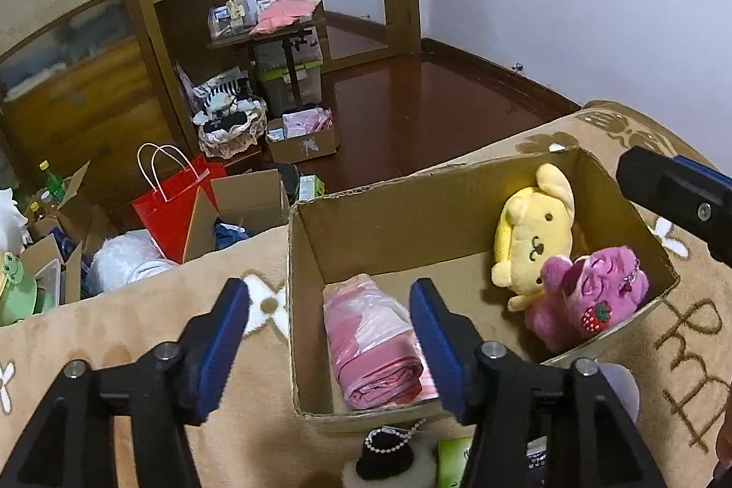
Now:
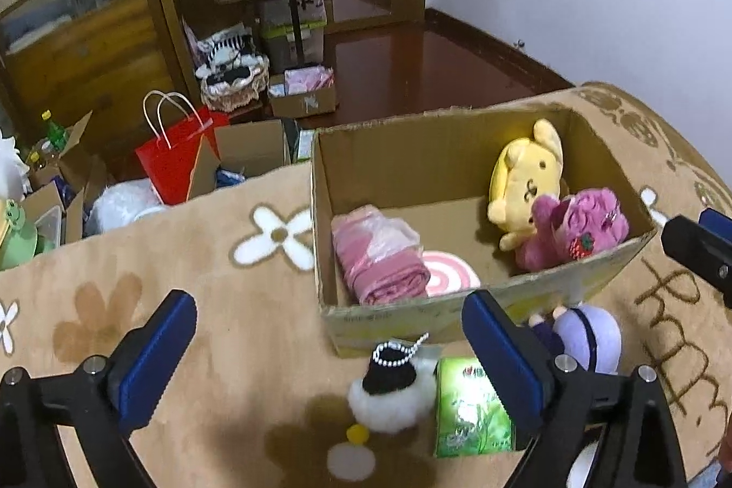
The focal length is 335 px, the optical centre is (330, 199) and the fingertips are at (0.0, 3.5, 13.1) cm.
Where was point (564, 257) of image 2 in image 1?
[577, 326]
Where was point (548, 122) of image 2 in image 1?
[553, 166]
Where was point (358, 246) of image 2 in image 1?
[347, 329]
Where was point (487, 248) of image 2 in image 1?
[494, 309]
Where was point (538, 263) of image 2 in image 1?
[549, 330]
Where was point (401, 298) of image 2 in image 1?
[389, 394]
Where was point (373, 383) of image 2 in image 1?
[367, 468]
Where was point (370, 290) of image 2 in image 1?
[355, 387]
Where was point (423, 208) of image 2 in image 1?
[422, 269]
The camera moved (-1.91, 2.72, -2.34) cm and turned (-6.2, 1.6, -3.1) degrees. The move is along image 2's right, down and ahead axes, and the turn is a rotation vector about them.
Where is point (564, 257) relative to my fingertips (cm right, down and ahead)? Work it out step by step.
Match in image 1: (577, 326)
Lens distortion: too large to triangulate
Estimated depth ≈ 17.9 cm
Right of the camera ≈ 15.5 cm
Down from the camera ≈ 3.8 cm
From the fingertips = (right, down, depth) - fingertips = (15.5, 3.8, 17.9) - (0.0, 3.5, 13.1) = (15.5, 0.3, 4.8) cm
Between the fingers? no
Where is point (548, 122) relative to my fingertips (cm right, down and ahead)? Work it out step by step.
Match in image 1: (553, 166)
Lens distortion: too large to triangulate
Estimated depth ≈ 24.5 cm
Right of the camera ≈ 19.4 cm
Down from the camera ≈ -6.8 cm
From the fingertips = (right, down, depth) - fingertips = (19.4, -6.8, 24.5) - (0.0, 3.5, 13.1) = (19.4, -10.3, 11.4) cm
Between the fingers? no
